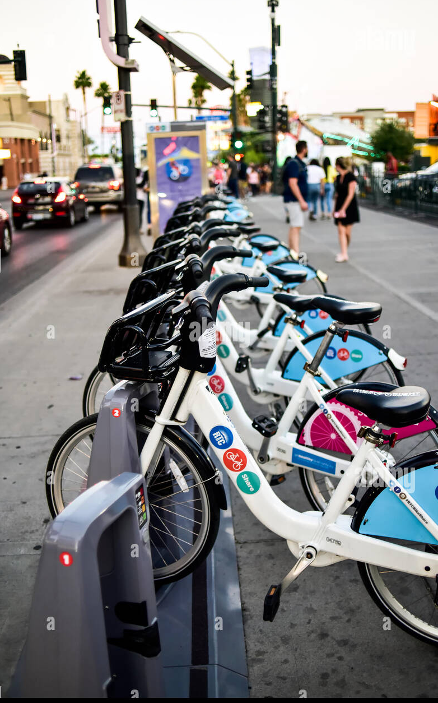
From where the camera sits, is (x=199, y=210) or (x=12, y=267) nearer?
(x=199, y=210)

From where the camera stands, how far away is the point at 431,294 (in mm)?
9335

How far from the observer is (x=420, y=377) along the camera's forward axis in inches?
233

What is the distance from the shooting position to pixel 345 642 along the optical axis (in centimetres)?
291

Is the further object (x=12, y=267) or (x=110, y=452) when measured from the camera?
(x=12, y=267)

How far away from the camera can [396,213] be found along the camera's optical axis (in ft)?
70.2

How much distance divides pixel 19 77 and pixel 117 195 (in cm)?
615

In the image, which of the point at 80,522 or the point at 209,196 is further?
the point at 209,196

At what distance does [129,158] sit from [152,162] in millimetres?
1209

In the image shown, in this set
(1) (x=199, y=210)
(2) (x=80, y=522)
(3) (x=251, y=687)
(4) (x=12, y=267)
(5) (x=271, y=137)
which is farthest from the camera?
(5) (x=271, y=137)

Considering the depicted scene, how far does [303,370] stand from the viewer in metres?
4.44

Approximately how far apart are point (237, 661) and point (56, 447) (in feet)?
4.09

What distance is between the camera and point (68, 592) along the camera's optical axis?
1.96 meters

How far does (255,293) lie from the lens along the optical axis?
268 inches

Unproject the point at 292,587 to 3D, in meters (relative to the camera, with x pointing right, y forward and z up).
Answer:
(0.34, 3.32, -1.10)

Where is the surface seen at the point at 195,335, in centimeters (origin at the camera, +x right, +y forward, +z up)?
(-9, 270, 6)

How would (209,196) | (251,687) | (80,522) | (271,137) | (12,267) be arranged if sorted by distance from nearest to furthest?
(80,522) → (251,687) → (209,196) → (12,267) → (271,137)

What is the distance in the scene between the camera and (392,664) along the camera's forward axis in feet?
9.07

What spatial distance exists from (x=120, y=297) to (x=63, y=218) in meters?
13.0

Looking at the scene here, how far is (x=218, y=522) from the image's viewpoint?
3.06 metres

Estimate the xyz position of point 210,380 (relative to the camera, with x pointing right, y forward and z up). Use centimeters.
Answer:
(-4, 362, -15)

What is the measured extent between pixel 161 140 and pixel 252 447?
11.2 metres

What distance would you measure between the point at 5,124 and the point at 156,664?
81.1m
